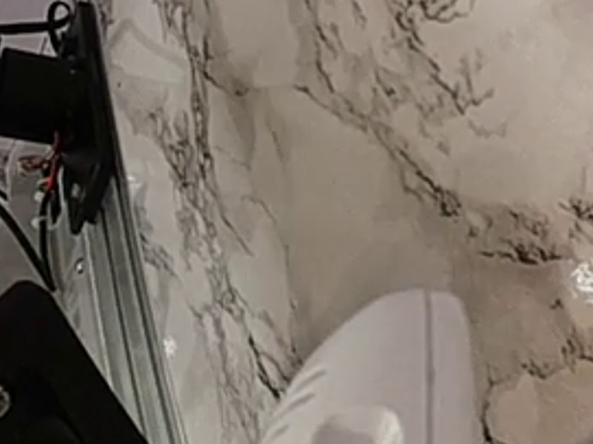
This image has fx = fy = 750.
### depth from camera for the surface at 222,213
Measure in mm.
309 mm from the camera.

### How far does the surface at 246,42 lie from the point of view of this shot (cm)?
30.8 cm.

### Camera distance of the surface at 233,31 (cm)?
32.1 cm, roughly.

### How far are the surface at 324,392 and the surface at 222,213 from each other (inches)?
About 9.8 in, straight-line.

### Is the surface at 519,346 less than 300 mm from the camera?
Yes.

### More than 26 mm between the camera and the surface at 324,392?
Yes.

